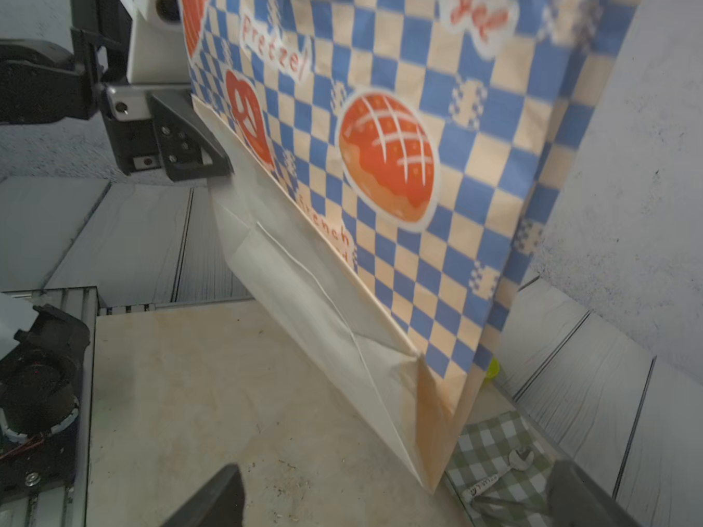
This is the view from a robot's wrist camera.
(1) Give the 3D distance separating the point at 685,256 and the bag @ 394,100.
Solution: 0.616 metres.
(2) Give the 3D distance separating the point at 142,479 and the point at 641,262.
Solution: 0.788 metres.
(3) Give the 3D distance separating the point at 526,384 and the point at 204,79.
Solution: 0.709 metres.
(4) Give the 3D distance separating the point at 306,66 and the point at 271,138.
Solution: 0.049 metres.
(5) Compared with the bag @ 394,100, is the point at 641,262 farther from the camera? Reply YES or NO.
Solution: YES.
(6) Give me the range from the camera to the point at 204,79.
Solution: 0.233 metres.
